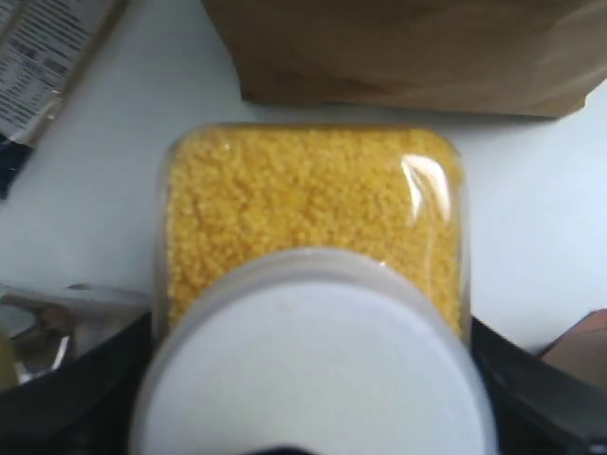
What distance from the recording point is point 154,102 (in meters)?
0.316

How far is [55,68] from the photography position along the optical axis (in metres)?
0.315

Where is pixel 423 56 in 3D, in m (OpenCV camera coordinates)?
(0.052, -0.065, 0.201)

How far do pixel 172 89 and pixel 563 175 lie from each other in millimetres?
251

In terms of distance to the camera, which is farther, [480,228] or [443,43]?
[480,228]

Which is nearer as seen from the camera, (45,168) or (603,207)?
(603,207)

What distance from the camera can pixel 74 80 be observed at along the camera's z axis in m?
0.321

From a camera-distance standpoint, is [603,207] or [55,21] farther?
[55,21]

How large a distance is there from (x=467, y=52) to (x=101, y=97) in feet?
0.791

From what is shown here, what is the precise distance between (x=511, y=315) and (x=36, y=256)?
0.964ft

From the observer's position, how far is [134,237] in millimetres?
300

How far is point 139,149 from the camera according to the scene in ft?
1.020

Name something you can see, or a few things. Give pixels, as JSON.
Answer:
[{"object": "white screw cap", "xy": [313, 371]}]

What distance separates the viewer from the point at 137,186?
307mm

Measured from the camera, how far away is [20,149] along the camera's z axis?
315 millimetres

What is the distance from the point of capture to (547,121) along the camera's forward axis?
0.282 metres

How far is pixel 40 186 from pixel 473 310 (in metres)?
0.286

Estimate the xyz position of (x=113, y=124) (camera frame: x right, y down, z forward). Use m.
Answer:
(-0.127, -0.057, 0.316)
